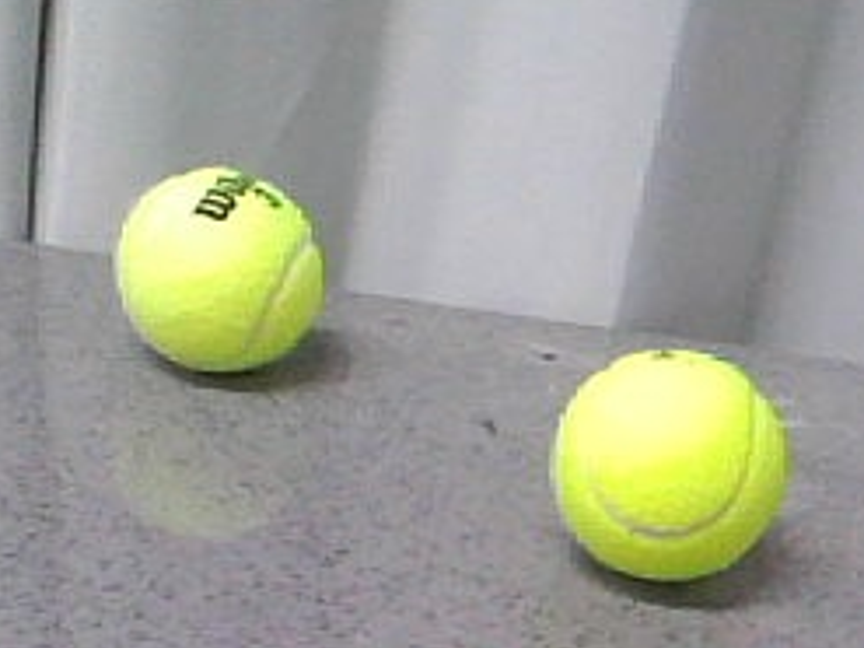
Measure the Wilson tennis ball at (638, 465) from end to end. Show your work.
True span ≈ 6.5 cm
Opposite edges: (554, 465), (785, 465)
Span in the image = 785 - 554 = 231 px
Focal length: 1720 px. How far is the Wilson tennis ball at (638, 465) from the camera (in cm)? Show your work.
Depth = focal length * true span / span in the image = 1720 * 6.5 / 231 = 48.4 cm
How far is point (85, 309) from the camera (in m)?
0.62
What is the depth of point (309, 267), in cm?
57.6
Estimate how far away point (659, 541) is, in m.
0.48
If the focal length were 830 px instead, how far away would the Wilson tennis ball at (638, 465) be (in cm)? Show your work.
Depth = focal length * true span / span in the image = 830 * 6.5 / 231 = 23.4 cm
